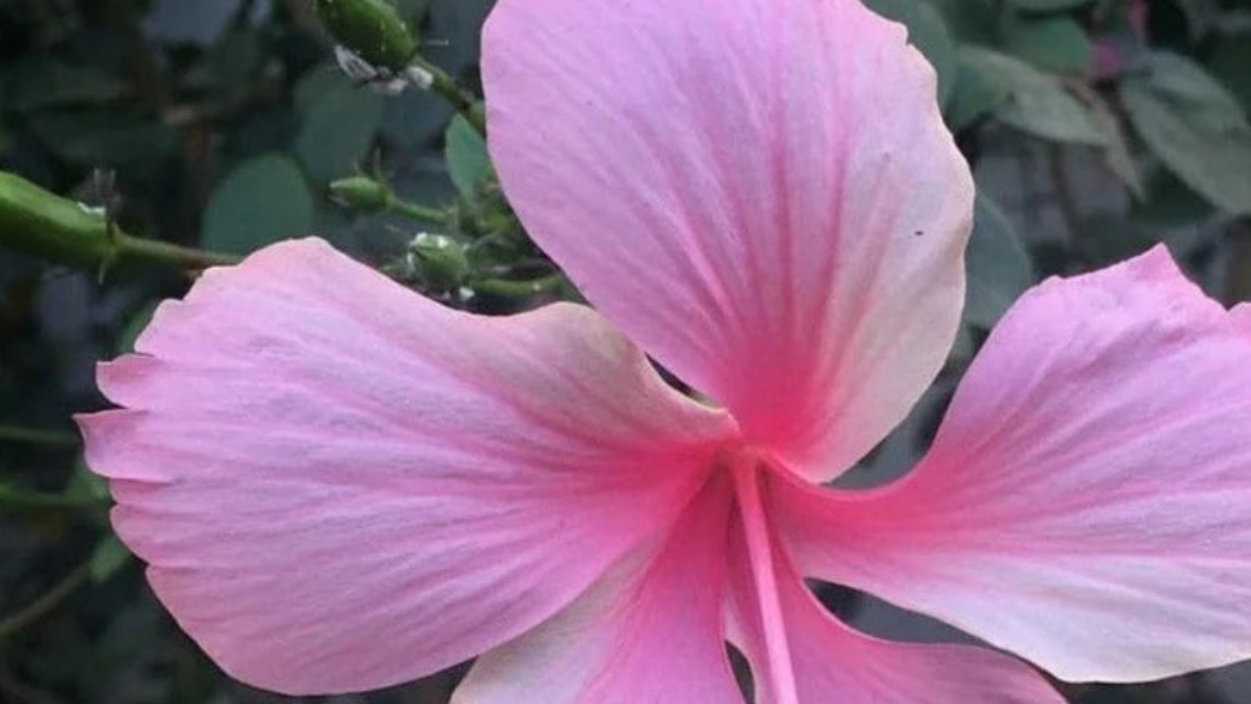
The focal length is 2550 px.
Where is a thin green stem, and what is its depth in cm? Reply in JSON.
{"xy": [166, 253], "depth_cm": 25.3}
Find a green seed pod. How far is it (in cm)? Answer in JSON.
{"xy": [363, 23], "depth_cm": 25.0}
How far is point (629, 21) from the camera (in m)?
0.23
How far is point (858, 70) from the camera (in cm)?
23.0
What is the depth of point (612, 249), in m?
0.23
